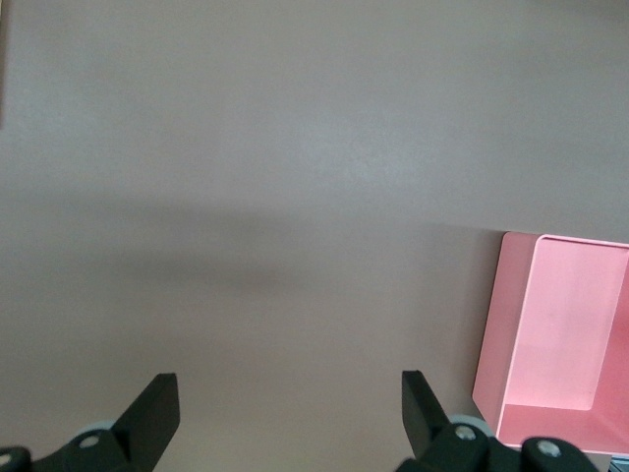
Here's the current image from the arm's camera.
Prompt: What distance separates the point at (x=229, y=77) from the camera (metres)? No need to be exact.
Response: It's roughly 0.55 m from the lens.

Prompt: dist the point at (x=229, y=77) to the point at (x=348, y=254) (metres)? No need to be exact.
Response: I'd say 0.32 m.

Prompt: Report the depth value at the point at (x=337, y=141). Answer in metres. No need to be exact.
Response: It's 0.58 m away.

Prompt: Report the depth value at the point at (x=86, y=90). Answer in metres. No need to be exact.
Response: I'd say 0.55 m.

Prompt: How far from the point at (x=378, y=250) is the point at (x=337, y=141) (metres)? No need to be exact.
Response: Around 0.18 m, point to point.

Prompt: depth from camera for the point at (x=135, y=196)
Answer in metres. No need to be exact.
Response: The depth is 0.57 m.

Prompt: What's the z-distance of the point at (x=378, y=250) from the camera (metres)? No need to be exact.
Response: I'd say 0.61 m.

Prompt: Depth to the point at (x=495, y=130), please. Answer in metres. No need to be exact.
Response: It's 0.58 m away.

